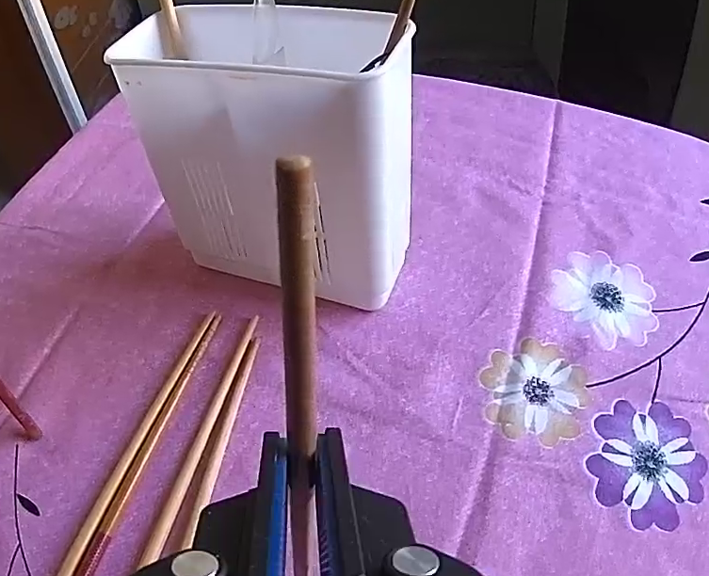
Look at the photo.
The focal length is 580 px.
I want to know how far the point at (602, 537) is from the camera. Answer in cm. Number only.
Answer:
24.2
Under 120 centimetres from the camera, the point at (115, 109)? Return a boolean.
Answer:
True
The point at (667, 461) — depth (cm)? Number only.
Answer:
26.4
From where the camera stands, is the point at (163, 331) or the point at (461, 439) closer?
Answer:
point at (461, 439)
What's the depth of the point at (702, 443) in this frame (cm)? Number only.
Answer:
26.7
